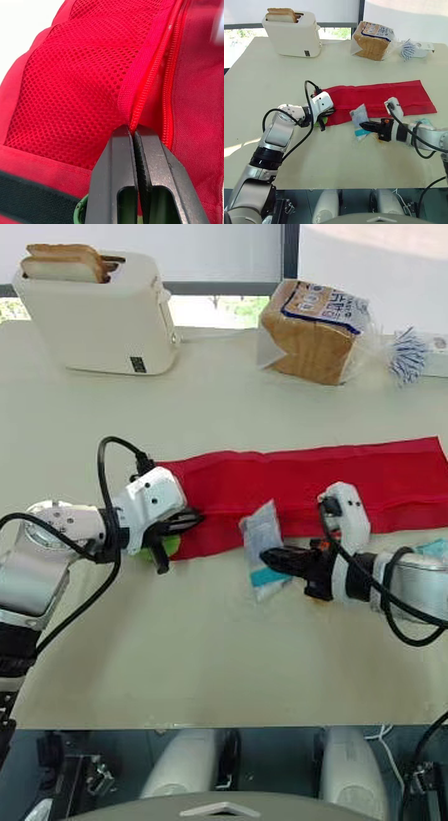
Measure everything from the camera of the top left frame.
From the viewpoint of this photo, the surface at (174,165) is 2.5 inches away.
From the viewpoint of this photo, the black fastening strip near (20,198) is 4.5 inches away.
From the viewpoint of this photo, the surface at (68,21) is 6.7 inches away.
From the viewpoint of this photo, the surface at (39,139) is 4.9 inches away.
